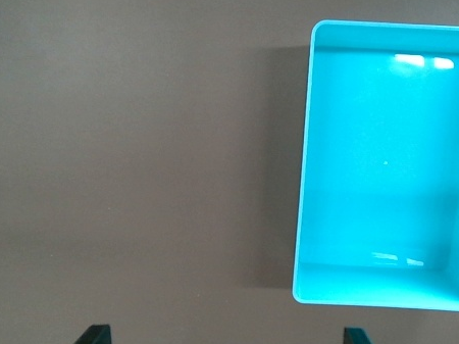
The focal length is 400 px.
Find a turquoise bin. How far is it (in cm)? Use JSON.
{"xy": [416, 118], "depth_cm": 52.3}
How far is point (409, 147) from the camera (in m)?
0.53
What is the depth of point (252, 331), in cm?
59.8
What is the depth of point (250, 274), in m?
0.58
